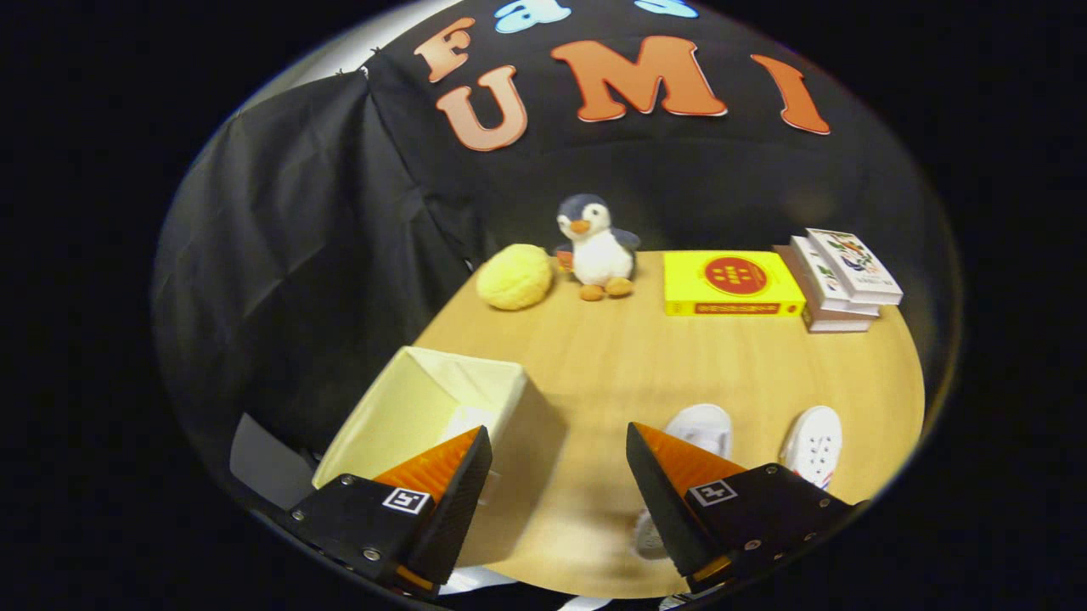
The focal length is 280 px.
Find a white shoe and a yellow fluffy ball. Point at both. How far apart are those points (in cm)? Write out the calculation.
White shoe: pixel (700, 425), depth ≈ 26.7 cm
Yellow fluffy ball: pixel (515, 274), depth ≈ 53.6 cm
Gap in the image plane ≈ 34.2 cm
Depth gap = 53.6 - 26.7 = 26.9 cm
Distance = √(gap in the image plane² + depth gap²) = √(34.2² + 26.9²) = 43.5 cm
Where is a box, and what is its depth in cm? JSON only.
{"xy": [723, 283], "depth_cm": 43.0}
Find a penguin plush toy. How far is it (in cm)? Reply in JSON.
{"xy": [601, 244], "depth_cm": 49.9}
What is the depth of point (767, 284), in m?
0.392
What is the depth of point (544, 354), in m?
0.480
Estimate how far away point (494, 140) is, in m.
0.675
